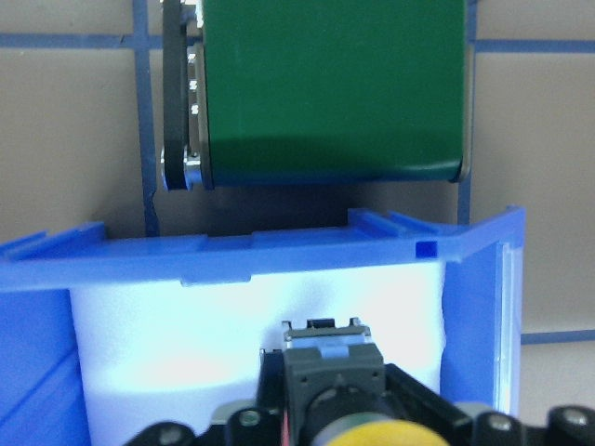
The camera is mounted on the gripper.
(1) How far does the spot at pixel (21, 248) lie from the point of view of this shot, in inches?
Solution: around 7.8 inches
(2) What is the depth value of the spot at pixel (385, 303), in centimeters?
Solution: around 30.7 centimeters
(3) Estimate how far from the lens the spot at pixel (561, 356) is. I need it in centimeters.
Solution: around 36.5 centimeters
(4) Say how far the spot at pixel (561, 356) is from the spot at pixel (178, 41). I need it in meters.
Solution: around 0.383 meters
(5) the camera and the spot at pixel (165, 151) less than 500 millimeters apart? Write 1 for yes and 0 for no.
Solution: 1
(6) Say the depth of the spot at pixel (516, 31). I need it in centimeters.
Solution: around 32.4 centimeters
